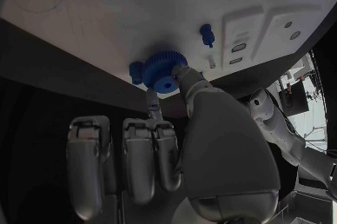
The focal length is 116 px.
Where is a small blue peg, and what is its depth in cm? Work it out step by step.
Position in the image: (207, 33)
Opposite edges: (203, 24), (210, 46)
Size in the image = sqrt((210 - 203)^2 + (46 - 24)^2) = 23 px
True size: about 2.3 cm
Distance = focal length * true size / size in the image = 116 * 2.3 / 23 = 11.6 cm
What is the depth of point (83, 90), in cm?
16.9
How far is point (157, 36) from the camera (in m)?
0.118
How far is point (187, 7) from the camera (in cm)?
9.4
